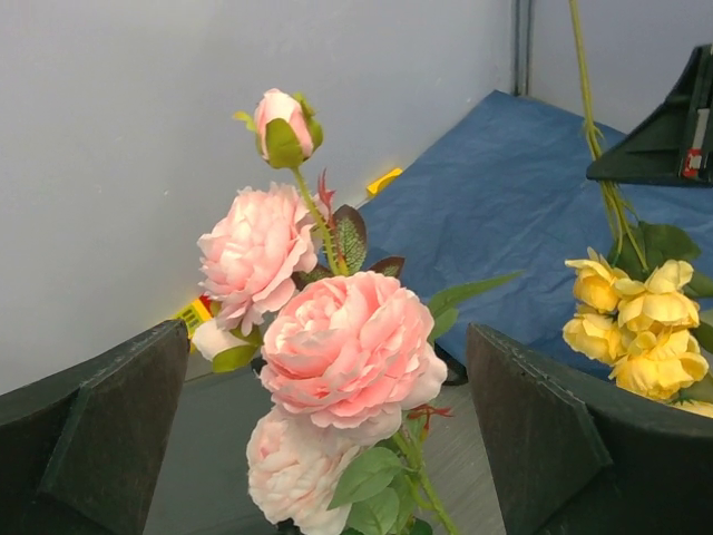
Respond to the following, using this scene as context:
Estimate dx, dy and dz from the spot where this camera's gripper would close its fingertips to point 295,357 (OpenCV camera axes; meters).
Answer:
(-0.012, 0.015, 0.031)

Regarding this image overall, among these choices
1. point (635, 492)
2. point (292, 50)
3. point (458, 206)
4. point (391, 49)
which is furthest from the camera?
point (458, 206)

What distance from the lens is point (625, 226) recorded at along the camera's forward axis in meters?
0.422

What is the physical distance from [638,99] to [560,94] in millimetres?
154

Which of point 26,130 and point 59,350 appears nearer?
point 26,130

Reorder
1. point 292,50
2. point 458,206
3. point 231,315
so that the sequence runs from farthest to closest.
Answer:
point 458,206
point 292,50
point 231,315

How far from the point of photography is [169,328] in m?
0.131

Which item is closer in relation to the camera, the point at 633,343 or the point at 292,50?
the point at 633,343

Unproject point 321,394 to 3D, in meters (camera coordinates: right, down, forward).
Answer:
(-0.013, 0.047, 0.179)

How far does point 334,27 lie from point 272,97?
59.0 cm

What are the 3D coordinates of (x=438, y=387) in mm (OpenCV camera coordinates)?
(34, 50, 202)

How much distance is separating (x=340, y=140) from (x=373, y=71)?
123mm

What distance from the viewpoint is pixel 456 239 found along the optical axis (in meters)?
0.794

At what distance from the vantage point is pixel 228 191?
73.8cm

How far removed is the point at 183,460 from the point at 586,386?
1.861ft

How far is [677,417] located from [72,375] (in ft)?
0.352

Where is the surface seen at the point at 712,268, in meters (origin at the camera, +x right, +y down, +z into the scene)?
(0.468, 0.001, 0.652)

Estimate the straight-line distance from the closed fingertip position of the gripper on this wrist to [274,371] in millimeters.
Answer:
56

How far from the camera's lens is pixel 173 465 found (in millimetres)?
558

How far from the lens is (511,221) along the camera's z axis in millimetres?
789

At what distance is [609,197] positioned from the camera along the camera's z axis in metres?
0.440

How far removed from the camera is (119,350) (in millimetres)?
109

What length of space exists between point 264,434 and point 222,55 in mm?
537

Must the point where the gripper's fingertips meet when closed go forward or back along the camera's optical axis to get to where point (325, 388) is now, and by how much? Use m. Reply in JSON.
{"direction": "forward", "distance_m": 0.029}

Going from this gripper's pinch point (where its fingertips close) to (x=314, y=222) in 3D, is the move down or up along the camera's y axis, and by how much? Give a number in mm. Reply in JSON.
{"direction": "up", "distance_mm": 39}

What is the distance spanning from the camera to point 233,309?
0.214m
